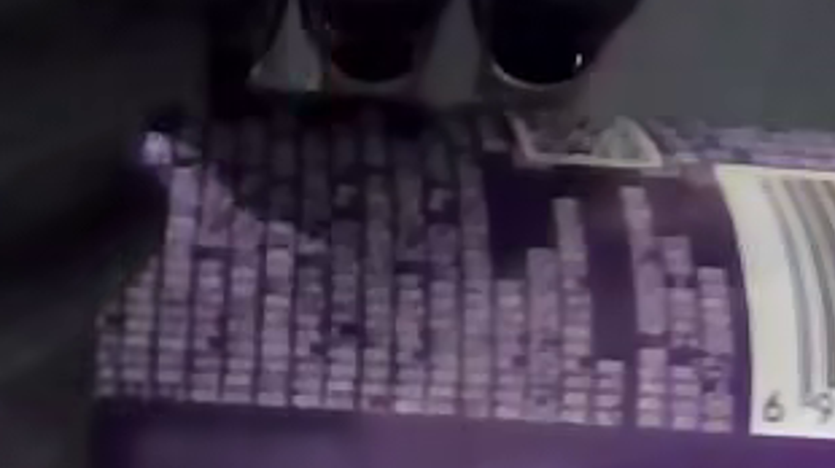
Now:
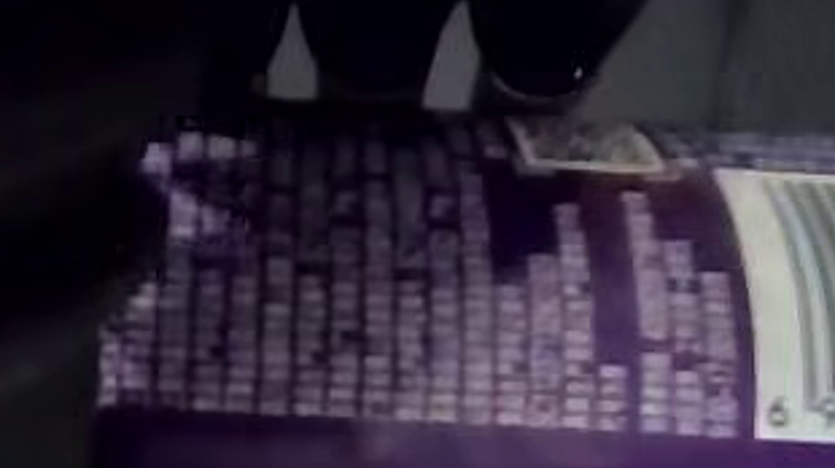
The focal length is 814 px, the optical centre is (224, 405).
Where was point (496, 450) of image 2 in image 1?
moved
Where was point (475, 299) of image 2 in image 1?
moved
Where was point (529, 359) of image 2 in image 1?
moved
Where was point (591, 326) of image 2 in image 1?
moved
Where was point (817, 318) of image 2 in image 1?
moved
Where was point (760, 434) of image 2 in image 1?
moved
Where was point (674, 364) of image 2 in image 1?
moved
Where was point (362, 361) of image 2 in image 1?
moved
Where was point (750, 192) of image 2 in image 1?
on the gripper
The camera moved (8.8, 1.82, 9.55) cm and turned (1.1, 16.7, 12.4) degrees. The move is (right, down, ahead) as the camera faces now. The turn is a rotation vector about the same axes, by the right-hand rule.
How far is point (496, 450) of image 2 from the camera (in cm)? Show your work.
Match in image 1: it moved, so can't triangulate
Estimated depth ≈ 7.5 cm
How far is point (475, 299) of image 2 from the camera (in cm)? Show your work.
Match in image 1: it moved, so can't triangulate
Estimated depth ≈ 7.8 cm
